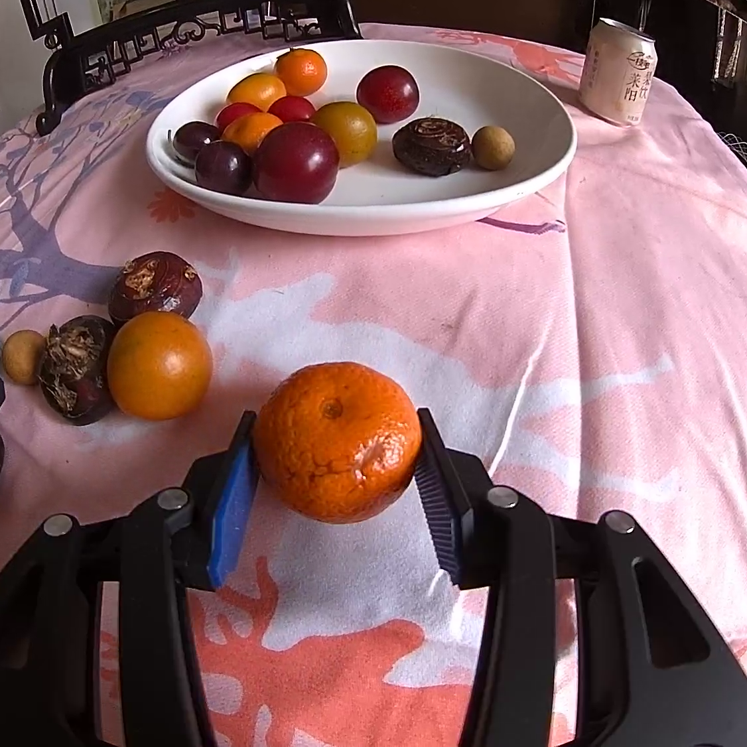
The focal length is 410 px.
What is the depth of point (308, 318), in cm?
15.6
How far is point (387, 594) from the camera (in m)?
0.095
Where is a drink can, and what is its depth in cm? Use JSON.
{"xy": [619, 62], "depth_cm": 22.3}
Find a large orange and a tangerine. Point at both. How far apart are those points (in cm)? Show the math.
Large orange: pixel (336, 436), depth ~ 9.3 cm
Tangerine: pixel (302, 68), depth ~ 25.4 cm
Offset in the image plane ~ 20.8 cm
Depth offset = 25.4 - 9.3 = 16.1 cm
Total distance = sqrt(offset in the image plane**2 + depth offset**2) = sqrt(20.8**2 + 16.1**2) = 26.3 cm
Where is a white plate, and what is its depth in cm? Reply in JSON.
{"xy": [512, 101], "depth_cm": 23.3}
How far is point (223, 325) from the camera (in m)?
0.157
